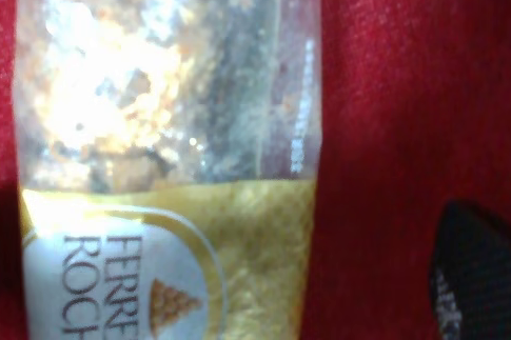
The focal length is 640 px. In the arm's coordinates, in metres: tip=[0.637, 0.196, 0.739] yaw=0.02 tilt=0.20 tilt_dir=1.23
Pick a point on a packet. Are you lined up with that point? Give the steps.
Packet: pixel (165, 77)
Going straight down, the gripper lands at: (212, 246)
Gap right in the image: about -0.009 m
Gap up in the image: about 0.039 m
Image right, in the arm's axes = (cos(yaw), sin(yaw)) = (cos(0.02), sin(0.02)) = (1.000, 0.020)
Image up, in the arm's axes = (-sin(yaw), cos(yaw)) = (-0.020, 1.000)
Move = gap right * image right + gap up * image up = -0.009 * (1.000, 0.020) + 0.039 * (-0.020, 1.000) = (-0.010, 0.039) m
Target = tip + move = (0.637, 0.196) + (-0.010, 0.039) = (0.627, 0.235) m
Distance to move = sqrt((-0.010)^2 + 0.039^2) = 0.040 m
Lined up (within 0.02 m)? 0.040 >= 0.02, so no
